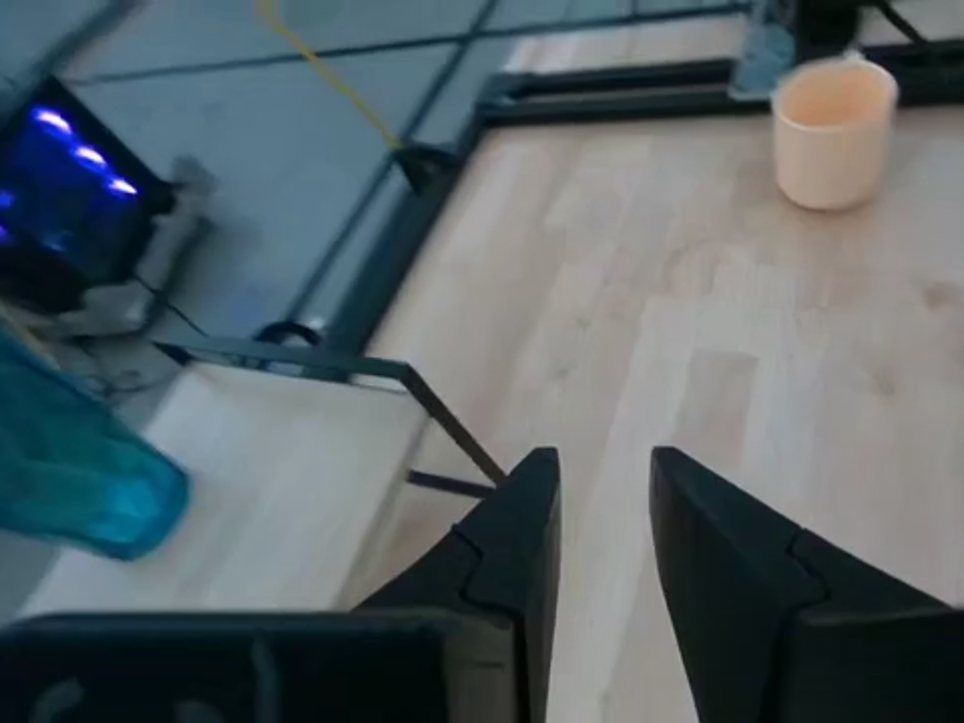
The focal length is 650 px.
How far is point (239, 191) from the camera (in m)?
2.571
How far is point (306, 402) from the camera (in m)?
0.387
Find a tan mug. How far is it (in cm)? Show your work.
Location: (838, 93)
Endpoints: (835, 59), (835, 207)
Size in the image = 207 - 59 = 148 px
Actual size ≈ 11.4 cm
Distance from the camera = focal length · actual size / size in the image = 650 · 11.4 / 148 = 50.1 cm
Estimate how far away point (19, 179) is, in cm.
194.3
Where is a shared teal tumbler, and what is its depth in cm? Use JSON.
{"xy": [27, 462], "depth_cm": 29.0}
